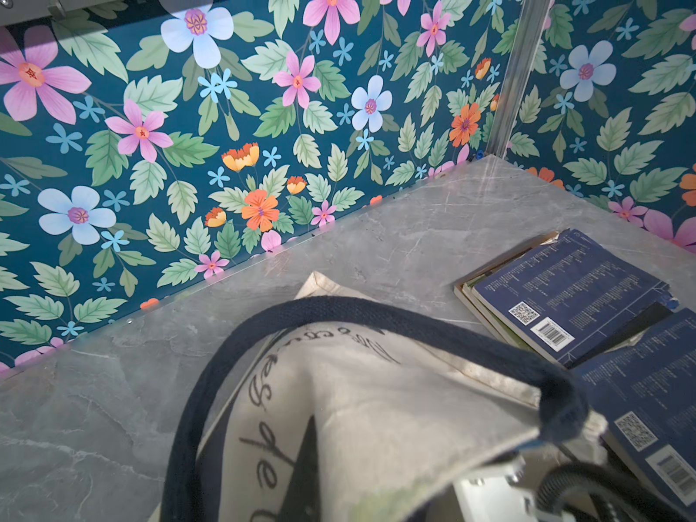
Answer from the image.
the spot at 557,58 camera range - 0.590 meters
foreground pick, the spot at 349,231 vs the spot at 305,25 - the spot at 305,25
the spot at 12,327 vs the spot at 572,21 closest - the spot at 12,327
camera range to the spot at 440,135 - 0.654 meters
camera depth of the spot at 238,128 - 0.448 meters
direct distance the spot at 238,128–the spot at 557,58 - 0.615 meters
